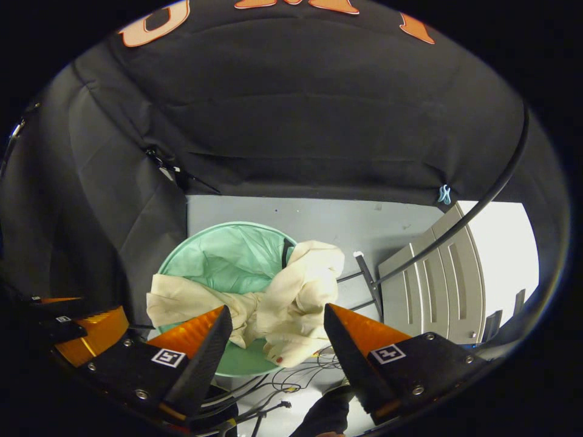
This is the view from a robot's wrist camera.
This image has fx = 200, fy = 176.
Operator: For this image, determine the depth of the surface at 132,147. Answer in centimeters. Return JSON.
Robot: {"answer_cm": 60.3}
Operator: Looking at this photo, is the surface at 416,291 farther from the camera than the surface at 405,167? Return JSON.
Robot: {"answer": false}
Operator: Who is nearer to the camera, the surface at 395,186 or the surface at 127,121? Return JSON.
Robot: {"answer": "surface at 127,121"}
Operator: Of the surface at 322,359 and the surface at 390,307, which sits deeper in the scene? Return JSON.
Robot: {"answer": "surface at 390,307"}
